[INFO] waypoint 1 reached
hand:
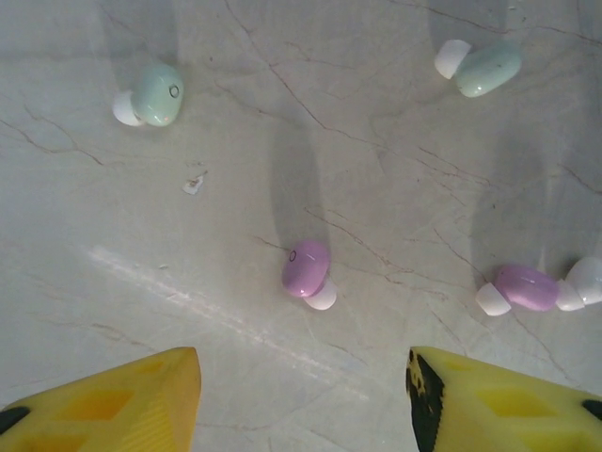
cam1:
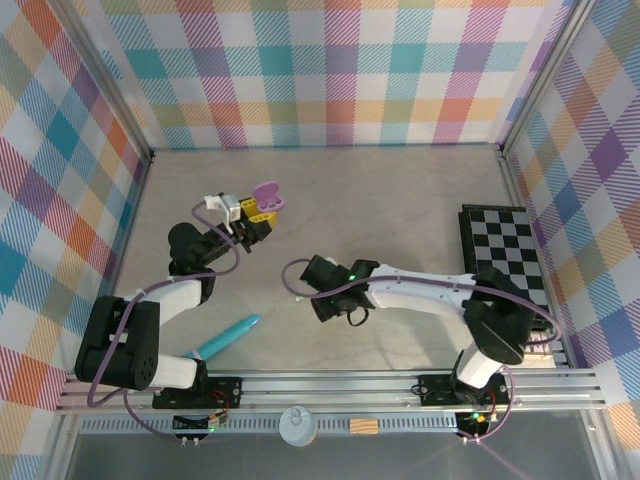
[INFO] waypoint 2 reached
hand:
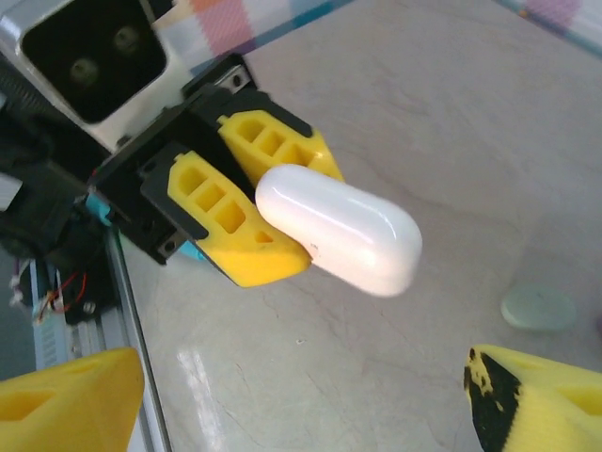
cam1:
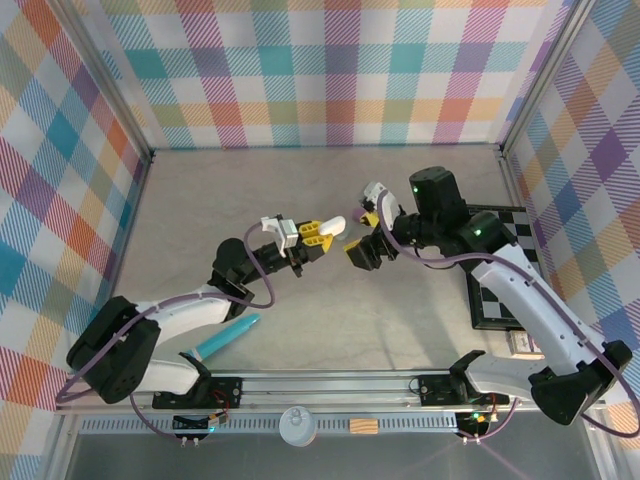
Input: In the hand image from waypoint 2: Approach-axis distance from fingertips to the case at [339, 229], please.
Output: About 2.9 cm.
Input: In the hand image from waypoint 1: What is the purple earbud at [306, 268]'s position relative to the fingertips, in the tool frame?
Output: Right: 0.2 cm / up: 0.0 cm / forward: 4.5 cm.
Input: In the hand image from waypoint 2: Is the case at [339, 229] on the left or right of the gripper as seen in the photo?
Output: Right.
